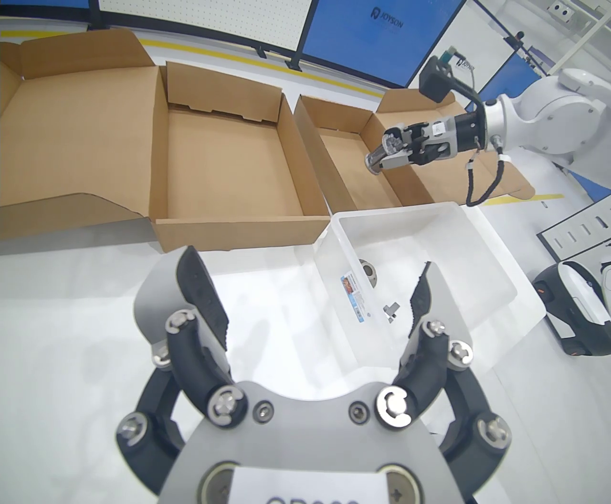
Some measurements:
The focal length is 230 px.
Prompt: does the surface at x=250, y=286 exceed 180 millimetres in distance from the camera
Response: Yes

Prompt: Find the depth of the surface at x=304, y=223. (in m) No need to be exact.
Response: Somewhere near 0.32 metres.

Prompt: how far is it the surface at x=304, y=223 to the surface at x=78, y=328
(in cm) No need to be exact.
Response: Around 28 centimetres.

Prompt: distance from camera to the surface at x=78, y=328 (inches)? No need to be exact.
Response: Roughly 9 inches.

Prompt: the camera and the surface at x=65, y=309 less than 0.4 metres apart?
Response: Yes

